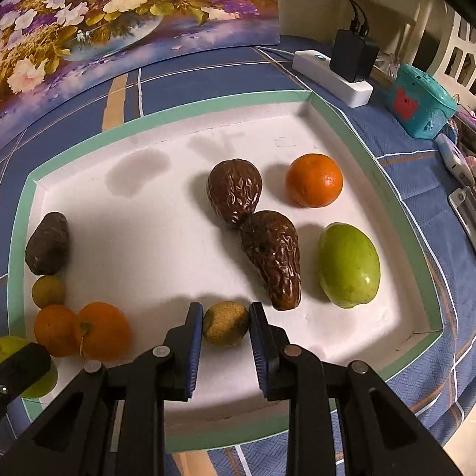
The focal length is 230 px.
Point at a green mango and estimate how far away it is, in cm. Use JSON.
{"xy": [349, 266], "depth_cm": 10.7}
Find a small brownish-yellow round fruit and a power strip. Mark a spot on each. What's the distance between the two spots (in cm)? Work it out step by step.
Small brownish-yellow round fruit: pixel (226, 323), depth ≈ 11.1 cm
Power strip: pixel (330, 79), depth ≈ 19.9 cm
Offset across the image ≈ 28.9 cm
Depth offset = 19.9 − 11.1 = 8.8 cm
Straight-line distance = √(offset across the image² + depth offset²) = √(28.9² + 8.8²) = 30.2 cm
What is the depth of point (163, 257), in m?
0.15
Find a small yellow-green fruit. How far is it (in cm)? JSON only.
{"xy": [48, 291], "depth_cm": 12.3}
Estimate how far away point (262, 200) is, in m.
0.16
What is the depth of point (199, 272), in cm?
14.2
